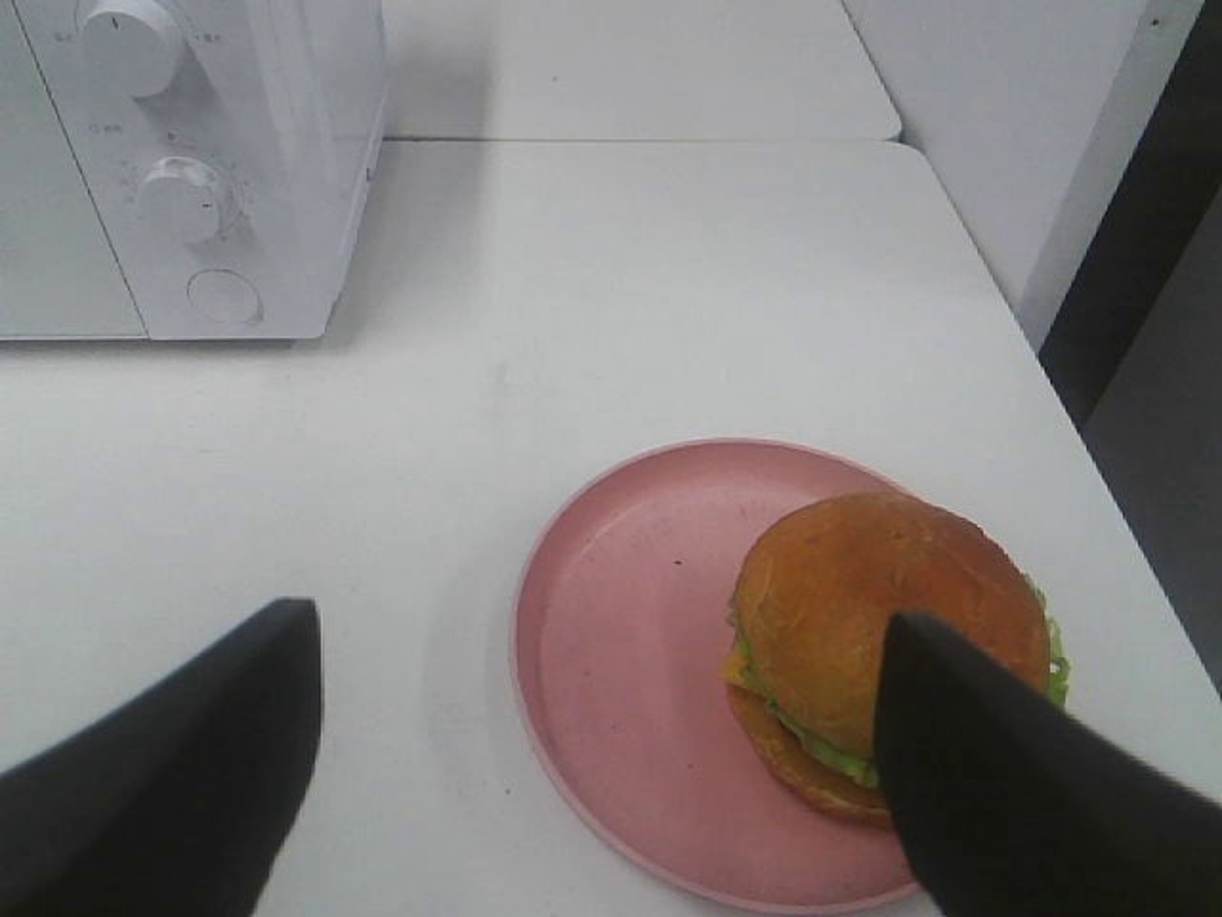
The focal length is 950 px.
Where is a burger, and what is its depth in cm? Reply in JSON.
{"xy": [862, 583], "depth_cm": 30.6}
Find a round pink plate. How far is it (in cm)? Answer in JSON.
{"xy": [623, 612], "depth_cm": 40.9}
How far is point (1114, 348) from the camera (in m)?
0.677
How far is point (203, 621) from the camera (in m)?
0.412
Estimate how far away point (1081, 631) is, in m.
0.419
